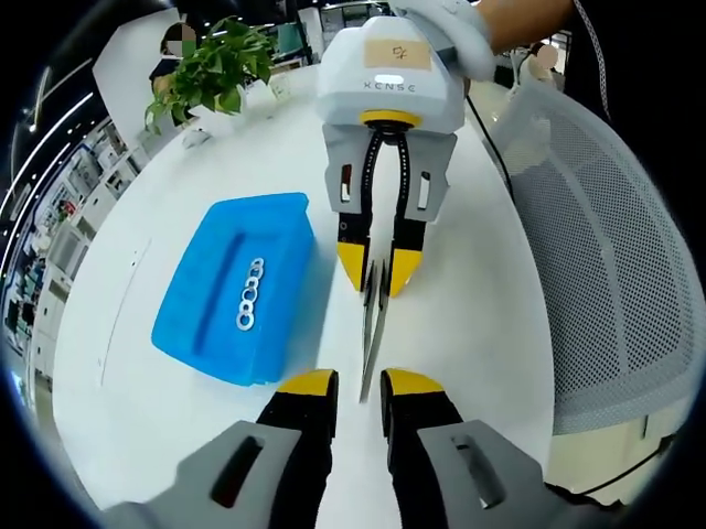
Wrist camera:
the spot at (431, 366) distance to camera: 158 millimetres
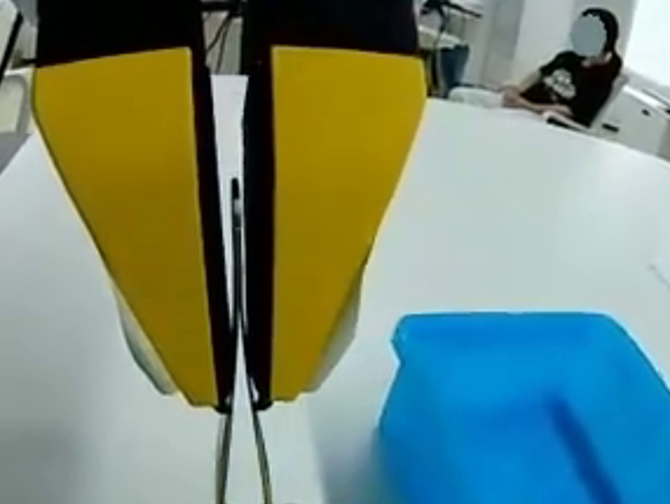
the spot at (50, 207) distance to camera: 301 millimetres
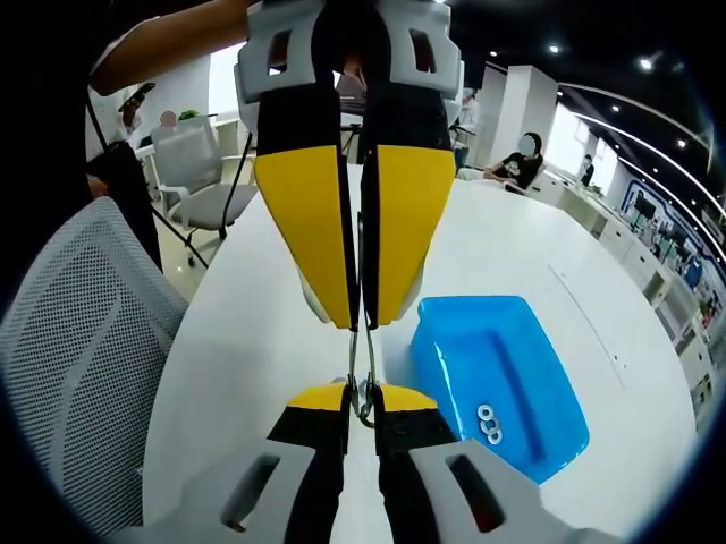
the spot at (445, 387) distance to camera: 138 millimetres
